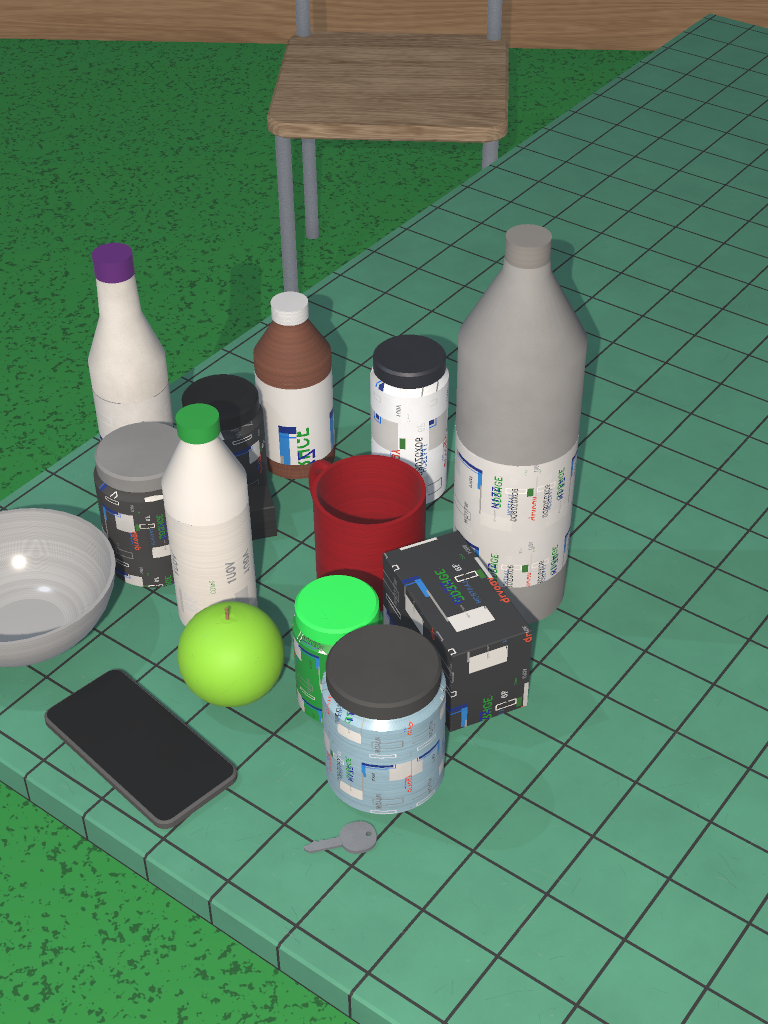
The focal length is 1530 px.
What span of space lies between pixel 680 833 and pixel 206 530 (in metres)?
0.386

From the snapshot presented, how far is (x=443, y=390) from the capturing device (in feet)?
3.944

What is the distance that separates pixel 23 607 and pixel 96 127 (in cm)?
282.6

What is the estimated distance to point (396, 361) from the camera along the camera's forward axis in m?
1.191

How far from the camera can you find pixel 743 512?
126.0 centimetres

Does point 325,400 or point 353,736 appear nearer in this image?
point 353,736

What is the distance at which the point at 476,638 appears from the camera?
1.043 m

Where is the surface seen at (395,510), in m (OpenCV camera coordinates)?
(0.009, -0.001, 1.209)

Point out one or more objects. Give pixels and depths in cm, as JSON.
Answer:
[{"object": "box", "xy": [461, 625], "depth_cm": 105.3}, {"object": "jar", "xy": [411, 407], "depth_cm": 119.5}]

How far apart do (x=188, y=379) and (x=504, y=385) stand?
0.471 m

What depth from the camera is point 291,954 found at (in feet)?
3.100

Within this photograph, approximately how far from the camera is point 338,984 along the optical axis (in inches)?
36.53

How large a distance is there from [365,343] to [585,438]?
24.5 cm

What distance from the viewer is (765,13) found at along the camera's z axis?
4.007 metres

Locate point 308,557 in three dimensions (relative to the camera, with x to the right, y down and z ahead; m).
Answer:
(-0.060, 0.036, 1.222)

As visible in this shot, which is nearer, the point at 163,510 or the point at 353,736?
the point at 353,736

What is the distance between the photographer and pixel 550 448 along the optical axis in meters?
1.056

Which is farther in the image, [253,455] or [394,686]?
[253,455]
